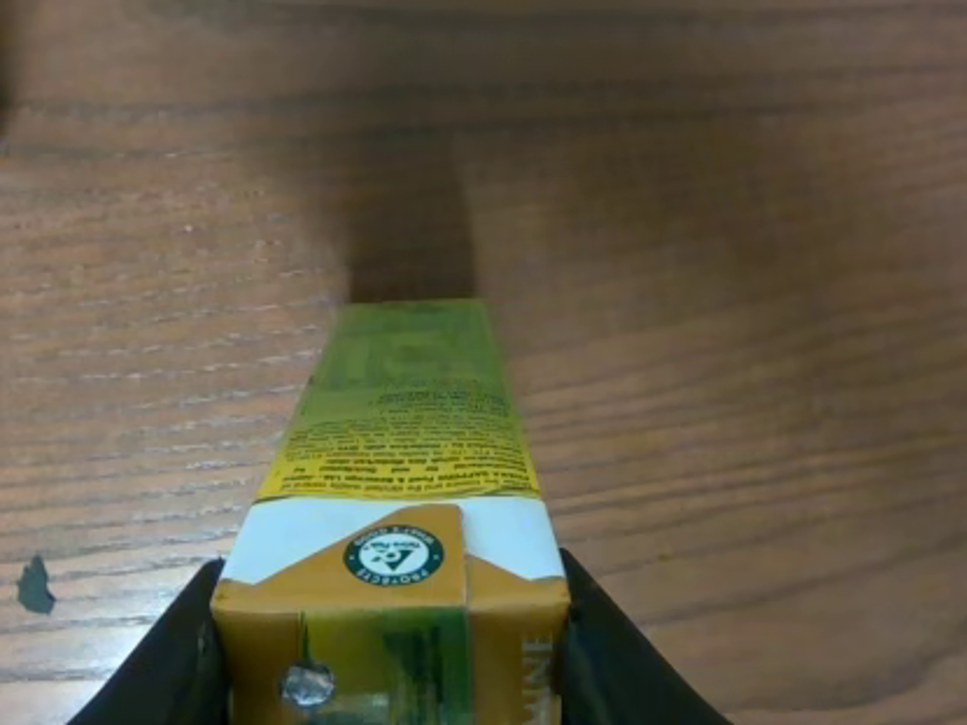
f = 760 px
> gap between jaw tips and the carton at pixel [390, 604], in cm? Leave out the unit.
3.0
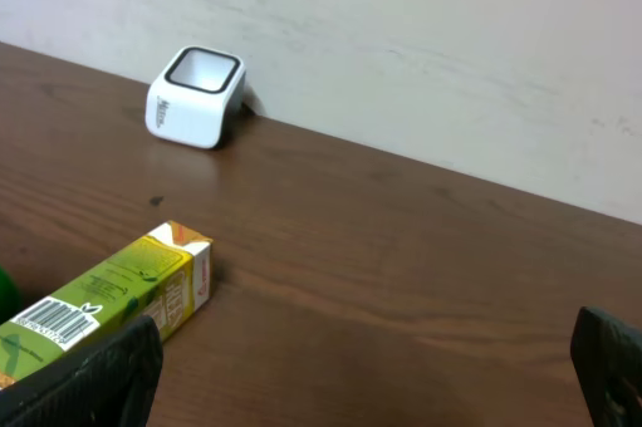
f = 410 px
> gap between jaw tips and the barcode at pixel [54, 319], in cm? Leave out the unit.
17.7
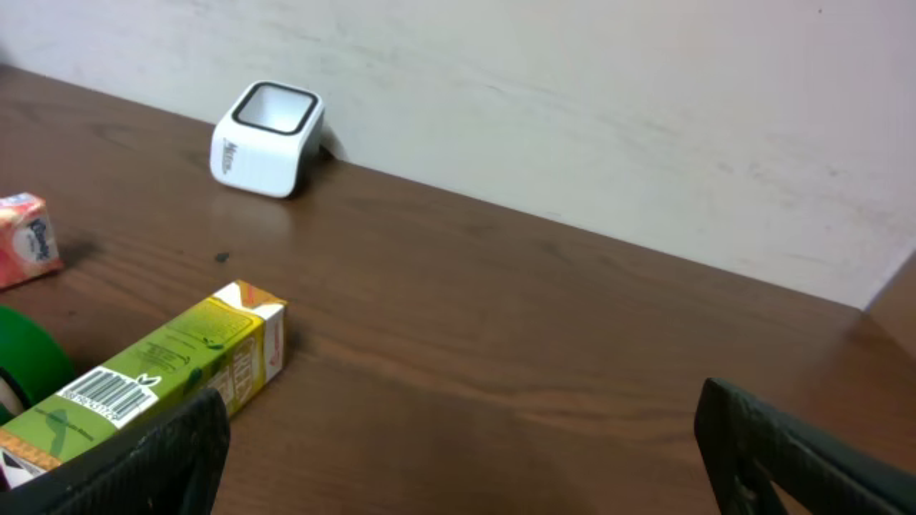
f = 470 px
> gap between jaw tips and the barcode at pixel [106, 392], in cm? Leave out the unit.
18.1
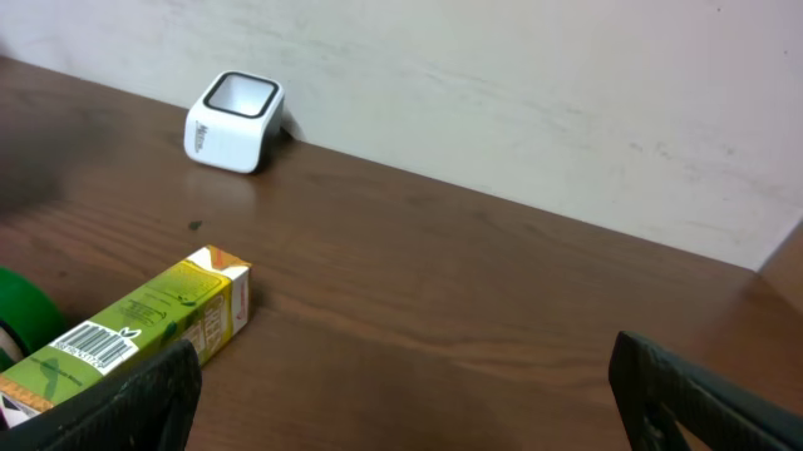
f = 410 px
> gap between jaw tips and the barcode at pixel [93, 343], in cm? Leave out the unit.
18.1
